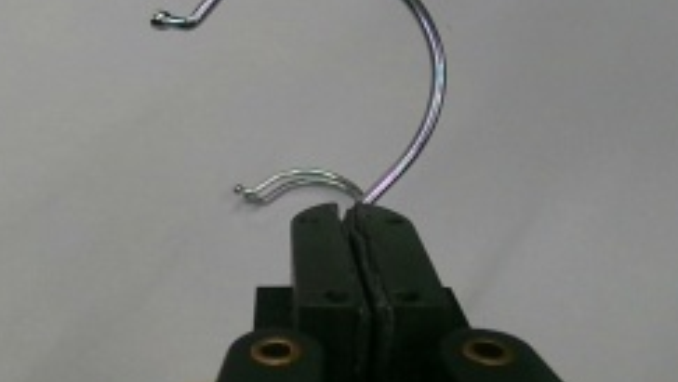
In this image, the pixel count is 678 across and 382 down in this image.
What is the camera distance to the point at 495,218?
0.226 meters

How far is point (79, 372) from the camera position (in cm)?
18.0

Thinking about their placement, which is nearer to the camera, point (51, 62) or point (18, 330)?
point (18, 330)

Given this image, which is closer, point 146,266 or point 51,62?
point 146,266

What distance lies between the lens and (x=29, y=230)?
0.688 ft

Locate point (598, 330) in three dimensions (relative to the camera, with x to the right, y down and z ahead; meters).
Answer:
(0.083, 0.045, 0.202)

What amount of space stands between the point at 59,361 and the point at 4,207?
0.069m

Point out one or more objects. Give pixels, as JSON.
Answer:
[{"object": "wire", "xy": [383, 182]}]

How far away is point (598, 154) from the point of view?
0.813 feet

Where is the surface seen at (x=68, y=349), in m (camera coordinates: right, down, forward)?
(-0.087, 0.051, 0.184)

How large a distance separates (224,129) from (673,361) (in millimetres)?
177

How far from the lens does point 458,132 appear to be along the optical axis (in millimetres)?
251

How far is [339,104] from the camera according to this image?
256 mm

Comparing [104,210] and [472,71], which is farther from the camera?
[472,71]

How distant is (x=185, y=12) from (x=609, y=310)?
21.9 centimetres

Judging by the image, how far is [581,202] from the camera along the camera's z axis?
0.233 m

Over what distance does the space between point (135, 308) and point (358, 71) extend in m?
0.140

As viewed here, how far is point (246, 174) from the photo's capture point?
9.11 inches
